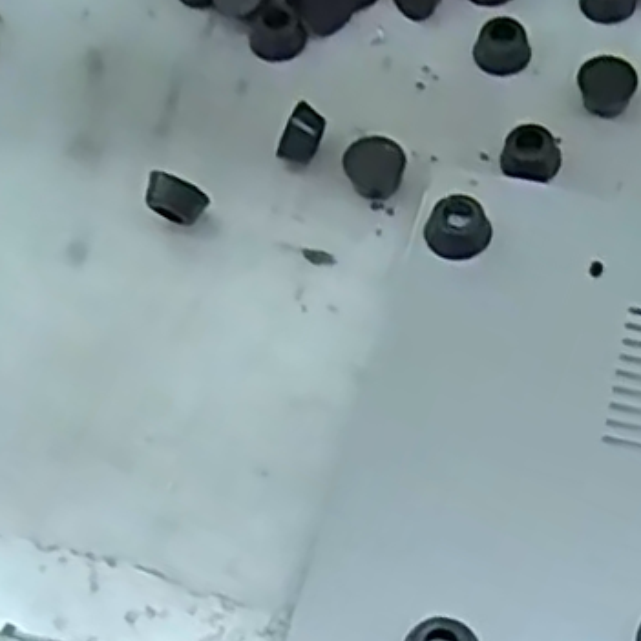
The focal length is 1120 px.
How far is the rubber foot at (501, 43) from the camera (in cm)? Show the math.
Edge pixels: (501, 16), (501, 77)
Real size ≈ 2.6 cm
Apparent size = 77 - 16 = 61 px
Distance = focal length × real size / apparent size = 1120 × 2.6 / 61 = 47.7 cm
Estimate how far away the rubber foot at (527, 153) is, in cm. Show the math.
Edge pixels: (499, 156), (561, 156)
Real size ≈ 2.6 cm
Apparent size = 561 - 499 = 62 px
Distance = focal length × real size / apparent size = 1120 × 2.6 / 62 = 47.0 cm
